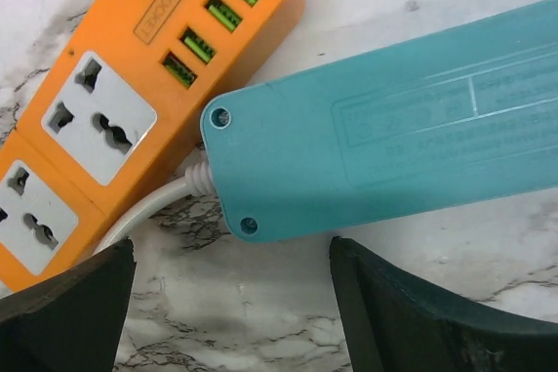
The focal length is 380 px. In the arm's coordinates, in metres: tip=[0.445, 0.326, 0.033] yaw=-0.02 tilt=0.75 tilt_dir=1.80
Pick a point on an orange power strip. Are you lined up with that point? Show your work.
Orange power strip: pixel (175, 34)
Going straight down, the gripper lands at: (241, 241)
Gap right in the picture ~ -0.011 m
Gap up in the picture ~ 0.074 m
Picture right, in the arm's axes = (cos(yaw), sin(yaw)) = (cos(-0.02), sin(-0.02)) = (1.000, -0.020)
Picture up, in the arm's axes = (-sin(yaw), cos(yaw)) = (0.020, 1.000)
Move = gap right * picture right + gap up * picture up = -0.011 * (1.000, -0.020) + 0.074 * (0.020, 1.000) = (-0.010, 0.074) m
New position = tip + move = (0.445, 0.326) + (-0.010, 0.074) = (0.435, 0.400) m
Length of the move = sqrt((-0.010)**2 + 0.074**2) = 0.075 m
Lined up (within 0.02 m)? 0.075 >= 0.02, so no
